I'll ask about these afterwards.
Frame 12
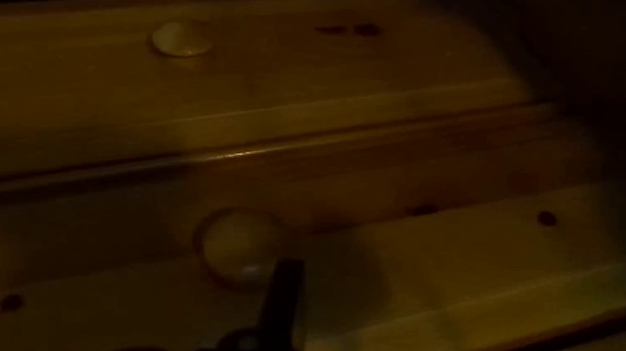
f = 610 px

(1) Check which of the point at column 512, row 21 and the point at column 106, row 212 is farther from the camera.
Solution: The point at column 512, row 21.
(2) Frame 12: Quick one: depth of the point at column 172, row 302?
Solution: 29.5 centimetres.
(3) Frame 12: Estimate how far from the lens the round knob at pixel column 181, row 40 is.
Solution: 46.3 centimetres.
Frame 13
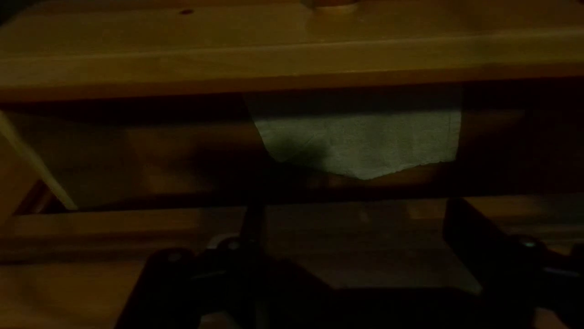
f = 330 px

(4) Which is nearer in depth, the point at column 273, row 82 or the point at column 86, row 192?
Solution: The point at column 273, row 82.
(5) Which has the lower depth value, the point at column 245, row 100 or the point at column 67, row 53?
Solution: The point at column 67, row 53.
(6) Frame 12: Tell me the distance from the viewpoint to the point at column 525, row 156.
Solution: 38.9 centimetres.
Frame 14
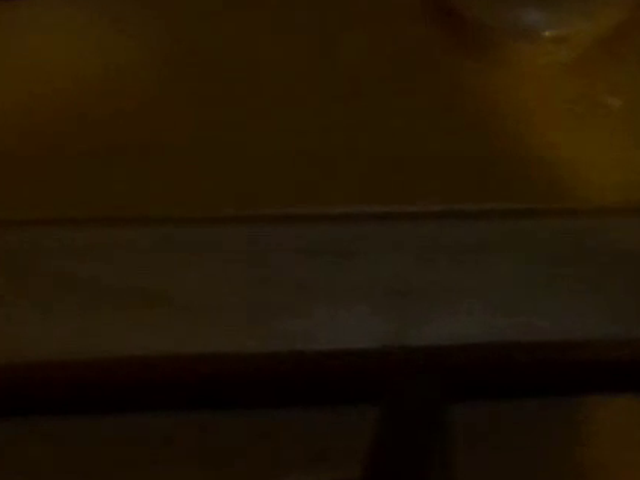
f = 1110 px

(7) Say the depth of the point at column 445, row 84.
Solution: 22.7 centimetres.
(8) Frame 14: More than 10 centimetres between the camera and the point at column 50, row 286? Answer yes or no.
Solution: Yes.
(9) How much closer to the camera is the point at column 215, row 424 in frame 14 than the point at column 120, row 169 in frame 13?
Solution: 15.0 centimetres.
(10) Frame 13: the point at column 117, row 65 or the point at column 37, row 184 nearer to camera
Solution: The point at column 117, row 65.
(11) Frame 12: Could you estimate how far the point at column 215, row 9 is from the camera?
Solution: 50.9 centimetres.
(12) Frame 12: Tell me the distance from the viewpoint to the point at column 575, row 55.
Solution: 48.6 centimetres.
